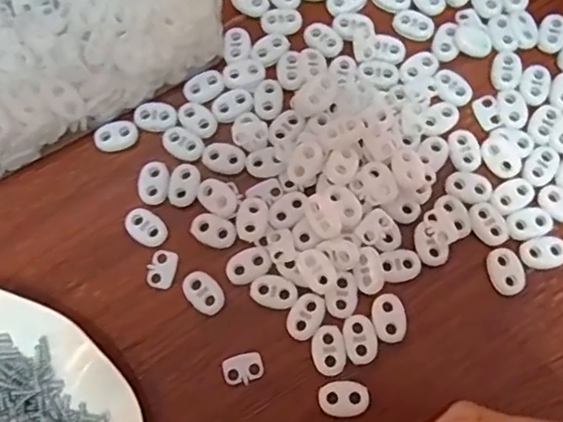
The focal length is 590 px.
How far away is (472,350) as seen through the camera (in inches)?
10.86

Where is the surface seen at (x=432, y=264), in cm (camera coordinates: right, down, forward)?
(7.4, 2.6, 28.7)

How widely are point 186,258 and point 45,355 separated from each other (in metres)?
0.077

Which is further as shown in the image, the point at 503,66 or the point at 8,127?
the point at 503,66

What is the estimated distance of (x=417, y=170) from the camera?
0.294 metres

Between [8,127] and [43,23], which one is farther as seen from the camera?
[43,23]

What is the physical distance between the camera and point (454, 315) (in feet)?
0.921

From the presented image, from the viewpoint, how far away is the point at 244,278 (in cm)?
28.7

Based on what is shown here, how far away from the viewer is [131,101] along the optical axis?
31.2cm

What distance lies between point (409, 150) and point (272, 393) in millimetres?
137

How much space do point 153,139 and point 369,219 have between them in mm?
121

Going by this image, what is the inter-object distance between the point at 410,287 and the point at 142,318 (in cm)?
13.1

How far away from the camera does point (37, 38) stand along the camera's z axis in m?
0.309

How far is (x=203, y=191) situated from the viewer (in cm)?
29.9

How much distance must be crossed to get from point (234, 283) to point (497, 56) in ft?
0.611

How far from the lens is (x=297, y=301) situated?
0.282 metres

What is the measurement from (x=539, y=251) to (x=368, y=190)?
0.289ft

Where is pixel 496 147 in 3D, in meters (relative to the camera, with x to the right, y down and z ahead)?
(0.109, -0.032, 0.296)

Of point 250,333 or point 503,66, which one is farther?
point 503,66

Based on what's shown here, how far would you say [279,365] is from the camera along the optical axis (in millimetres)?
277

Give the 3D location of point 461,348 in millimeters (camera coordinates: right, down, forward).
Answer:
(84, 65, 276)
